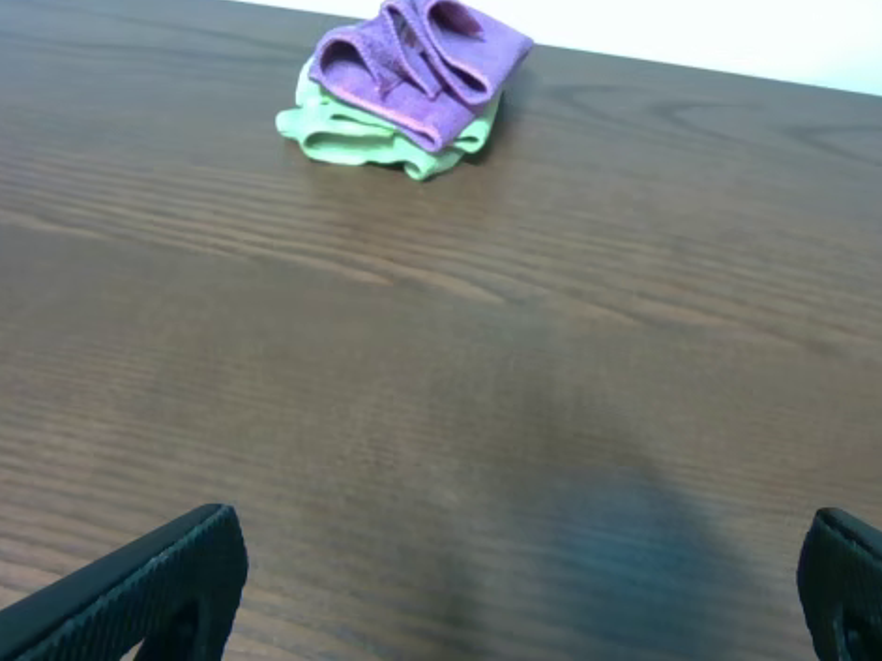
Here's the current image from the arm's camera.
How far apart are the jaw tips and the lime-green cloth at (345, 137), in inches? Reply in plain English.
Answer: The lime-green cloth at (345, 137) is located 13.3 in from the end effector's fingertips.
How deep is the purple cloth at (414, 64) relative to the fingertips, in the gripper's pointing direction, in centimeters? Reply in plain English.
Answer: Along where the gripper points, the separation between its tips and the purple cloth at (414, 64) is 32.1 cm.
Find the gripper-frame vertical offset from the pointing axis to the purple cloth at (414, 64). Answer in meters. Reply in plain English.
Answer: The up/down offset of the purple cloth at (414, 64) from the tool axis, in the gripper's own frame, is 0.052 m up.
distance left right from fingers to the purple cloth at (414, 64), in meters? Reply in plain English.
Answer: The side offset from the fingertips to the purple cloth at (414, 64) works out to 0.061 m to the left.
